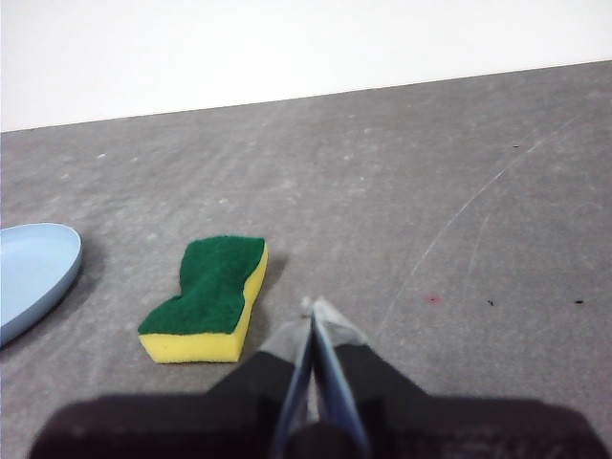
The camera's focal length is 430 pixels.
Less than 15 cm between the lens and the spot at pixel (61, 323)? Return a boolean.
False
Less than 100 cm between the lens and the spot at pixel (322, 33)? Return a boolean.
True
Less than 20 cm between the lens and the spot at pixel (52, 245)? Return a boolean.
False
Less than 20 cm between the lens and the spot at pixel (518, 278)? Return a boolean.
False
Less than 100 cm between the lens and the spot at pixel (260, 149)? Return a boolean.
True
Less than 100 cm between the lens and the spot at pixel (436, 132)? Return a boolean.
True
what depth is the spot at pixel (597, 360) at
24.1 cm.
